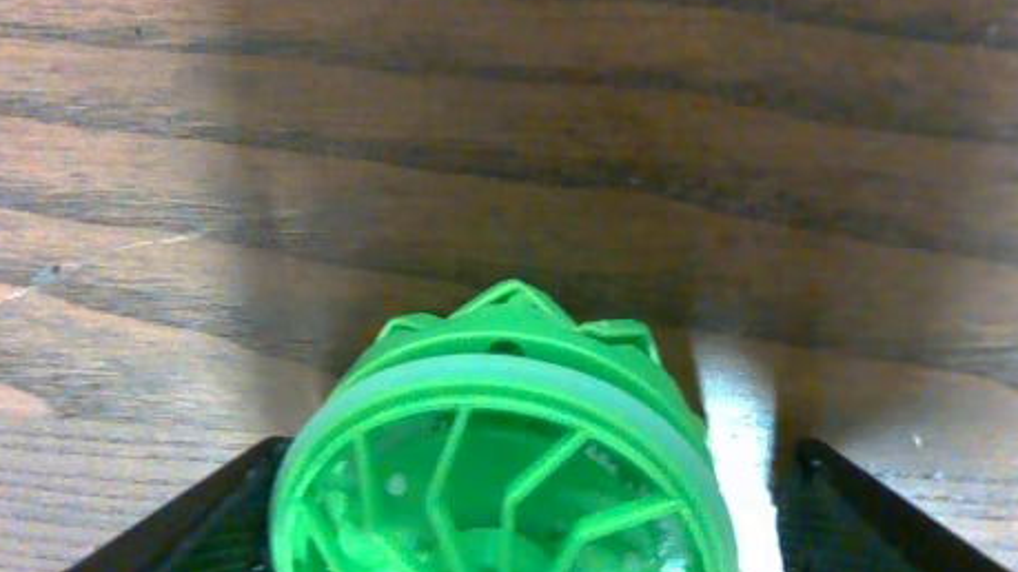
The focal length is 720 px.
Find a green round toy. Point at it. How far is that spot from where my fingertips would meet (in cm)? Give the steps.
Where the fingertips would meet: at (523, 477), depth: about 9.5 cm
Green round toy: at (497, 495), depth: about 7.0 cm
Forward = object depth - fingertip depth = 7.0 - 9.5 = -2.5 cm
Right of the fingertips: about -0.2 cm
Down from the fingertips: about -0.7 cm
Total distance = sqrt(forward^2 + right^2 + down^2) = sqrt((-2.5)^2 + (-0.2)^2 + (-0.7)^2) = 2.6 cm
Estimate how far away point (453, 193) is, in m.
0.090
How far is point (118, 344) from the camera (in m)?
0.102
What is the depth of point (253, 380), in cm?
10.1
